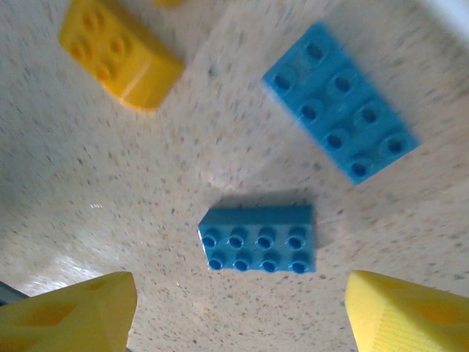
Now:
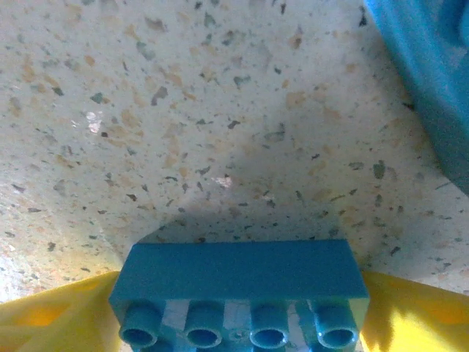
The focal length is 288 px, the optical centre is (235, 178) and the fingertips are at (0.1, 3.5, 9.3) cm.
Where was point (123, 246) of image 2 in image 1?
[204, 210]
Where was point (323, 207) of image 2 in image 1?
[295, 186]
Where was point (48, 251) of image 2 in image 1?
[171, 214]
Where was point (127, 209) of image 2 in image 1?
[206, 189]
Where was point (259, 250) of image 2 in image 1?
[267, 209]
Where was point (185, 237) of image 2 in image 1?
[233, 203]
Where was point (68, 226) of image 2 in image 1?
[181, 199]
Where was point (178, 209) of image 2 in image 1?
[229, 189]
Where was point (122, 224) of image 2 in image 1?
[204, 198]
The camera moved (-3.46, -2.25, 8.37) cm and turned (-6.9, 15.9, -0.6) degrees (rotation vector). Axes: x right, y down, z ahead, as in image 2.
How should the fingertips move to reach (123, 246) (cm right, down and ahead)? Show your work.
Match in image 1: (204, 210)
Lens distortion: small
Without the rotation = (204, 210) rotated by (6.9, -15.9, 0.6) degrees = (119, 175)
Disparity in y = 175 - 246 = -71 px
Pixels from centre = 175 - 178 = -3 px
Depth = (focal length * move down - pixels from centre * move ahead) / disparity = (288 * (-2.25) - (-3) * 8.37) / (-71) = (-648 - (-25.11)) / (-71) = -622.89 / (-71) = 8.8 cm
Right of the camera = (x - centre x) * depth / focal length = (123 - 235) * 8.8 / 288 = -3.4 cm
Down from the camera = (y - centre y) * depth / focal length = (246 - 178) * 8.8 / 288 = 2.1 cm
Offset = (right, down, depth) - fingertips = (-3.4, 2.1, 8.8) - (0.1, 3.5, 9.3) = (-3.5, -1.4, -0.5) cm
Would the fingertips close on that exact spot? maybe
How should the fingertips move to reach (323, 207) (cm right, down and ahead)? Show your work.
Match in image 1: (295, 186)
Lens distortion: small
Without the rotation = (295, 186) rotated by (6.9, -15.9, 0.6) degrees = (214, 151)
Disparity in x = 214 - 323 = -109 px
Pixels from centre = 214 - 235 = -21 px
Depth = (focal length * move right - pixels from centre * move ahead) / disparity = (288 * (-3.46) - (-21) * 8.37) / (-109) = (-996.48 - (-175.77)) / (-109) = -820.71 / (-109) = 7.5 cm
Right of the camera = (x - centre x) * depth / focal length = (323 - 235) * 7.5 / 288 = 2.3 cm
Down from the camera = (y - centre y) * depth / focal length = (207 - 178) * 7.5 / 288 = 0.8 cm
Offset = (right, down, depth) - fingertips = (2.3, 0.8, 7.5) - (0.1, 3.5, 9.3) = (2.2, -2.7, -1.8) cm
Would the fingertips close on that exact spot? no
